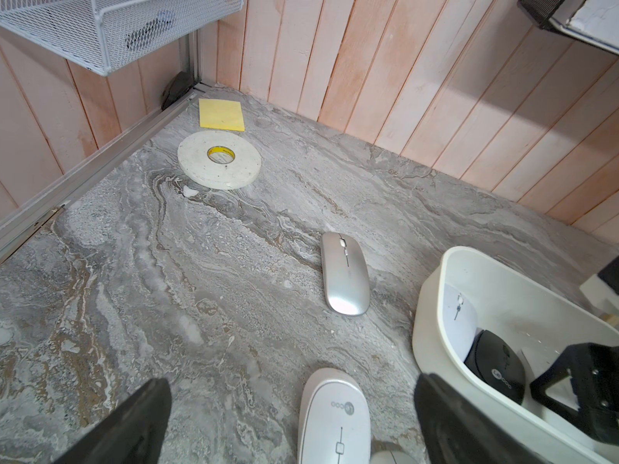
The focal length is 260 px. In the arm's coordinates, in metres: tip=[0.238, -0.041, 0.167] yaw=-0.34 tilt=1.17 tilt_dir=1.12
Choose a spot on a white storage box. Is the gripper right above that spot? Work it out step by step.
White storage box: at (530, 316)
Spot straight below the gripper: (247, 429)
Error right in the picture ≈ 0.335 m
Error up in the picture ≈ 0.110 m
Picture right, in the arm's axes = (cos(yaw), sin(yaw)) = (cos(-0.34), sin(-0.34)) = (0.943, -0.333)
Picture up, in the arm's axes = (-sin(yaw), cos(yaw)) = (0.333, 0.943)
Move = error right × picture right + error up × picture up = 0.335 × (0.943, -0.333) + 0.110 × (0.333, 0.943) = (0.353, -0.008) m
New position = tip + move = (0.238, -0.041) + (0.353, -0.008) = (0.591, -0.049) m
Distance to move = √(0.353² + (-0.008)²) = 0.353 m
Lined up (within 0.02 m)? 0.353 ≥ 0.02, so no
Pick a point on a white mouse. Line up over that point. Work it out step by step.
White mouse: at (334, 440)
Spot straight below the gripper: (247, 429)
Error right in the picture ≈ 0.064 m
Error up in the picture ≈ -0.008 m
Picture right, in the arm's axes = (cos(yaw), sin(yaw)) = (cos(-0.34), sin(-0.34)) = (0.943, -0.333)
Picture up, in the arm's axes = (-sin(yaw), cos(yaw)) = (0.333, 0.943)
Move = error right × picture right + error up × picture up = 0.064 × (0.943, -0.333) + (-0.008) × (0.333, 0.943) = (0.058, -0.029) m
New position = tip + move = (0.238, -0.041) + (0.058, -0.029) = (0.296, -0.070) m
Distance to move = √(0.058² + (-0.029)²) = 0.065 m
Lined up to begin with (within 0.02 m)? 0.065 ≥ 0.02, so no
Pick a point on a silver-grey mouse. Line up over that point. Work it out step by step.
Silver-grey mouse: at (344, 265)
Spot straight below the gripper: (247, 429)
Error right in the picture ≈ 0.096 m
Error up in the picture ≈ 0.149 m
Picture right, in the arm's axes = (cos(yaw), sin(yaw)) = (cos(-0.34), sin(-0.34)) = (0.943, -0.333)
Picture up, in the arm's axes = (-sin(yaw), cos(yaw)) = (0.333, 0.943)
Move = error right × picture right + error up × picture up = 0.096 × (0.943, -0.333) + 0.149 × (0.333, 0.943) = (0.140, 0.109) m
New position = tip + move = (0.238, -0.041) + (0.140, 0.109) = (0.378, 0.068) m
Distance to move = √(0.140² + 0.109²) = 0.177 m
Lined up to begin with (within 0.02 m)? 0.177 ≥ 0.02, so no
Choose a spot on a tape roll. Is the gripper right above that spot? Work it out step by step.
Tape roll: at (218, 158)
Spot straight below the gripper: (247, 429)
Error right in the picture ≈ -0.078 m
Error up in the picture ≈ 0.322 m
Picture right, in the arm's axes = (cos(yaw), sin(yaw)) = (cos(-0.34), sin(-0.34)) = (0.943, -0.333)
Picture up, in the arm's axes = (-sin(yaw), cos(yaw)) = (0.333, 0.943)
Move = error right × picture right + error up × picture up = -0.078 × (0.943, -0.333) + 0.322 × (0.333, 0.943) = (0.034, 0.330) m
New position = tip + move = (0.238, -0.041) + (0.034, 0.330) = (0.272, 0.289) m
Distance to move = √(0.034² + 0.330²) = 0.332 m
Lined up (within 0.02 m)? 0.332 ≥ 0.02, so no
